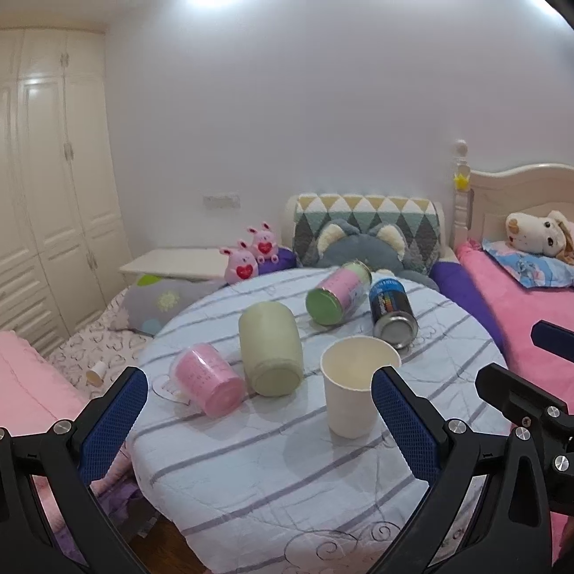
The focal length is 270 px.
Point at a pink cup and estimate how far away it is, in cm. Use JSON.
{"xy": [208, 382], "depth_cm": 26.4}
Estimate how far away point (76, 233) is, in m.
1.553
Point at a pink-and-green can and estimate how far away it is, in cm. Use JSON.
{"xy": [336, 293], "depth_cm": 39.1}
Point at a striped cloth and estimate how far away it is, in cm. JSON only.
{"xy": [286, 477], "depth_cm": 20.3}
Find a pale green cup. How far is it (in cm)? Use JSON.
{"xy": [270, 353], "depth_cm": 28.5}
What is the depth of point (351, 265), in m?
0.461
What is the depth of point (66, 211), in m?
1.445
